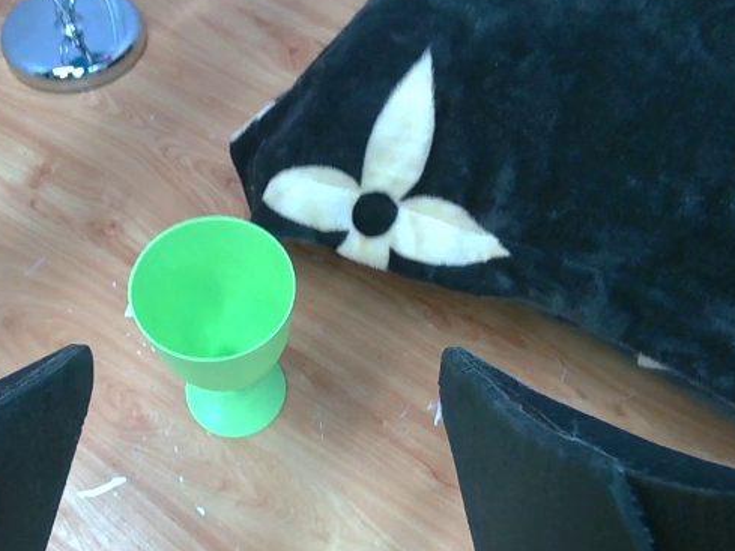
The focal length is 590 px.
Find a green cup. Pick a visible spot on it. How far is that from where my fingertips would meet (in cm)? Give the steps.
Where the fingertips would meet: at (263, 362), depth ≈ 14.9 cm
Green cup: at (214, 281), depth ≈ 34.2 cm
Forward = object depth - fingertip depth = 34.2 - 14.9 = 19.3 cm
Right of the fingertips ≈ -3.7 cm
Down from the fingertips ≈ -2.2 cm
Total distance = √(forward² + right² + down²) = √(19.3² + (-3.7)² + (-2.2)²) = 19.8 cm
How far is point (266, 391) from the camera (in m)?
0.436
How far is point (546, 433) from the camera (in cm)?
8.9
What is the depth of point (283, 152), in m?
0.381
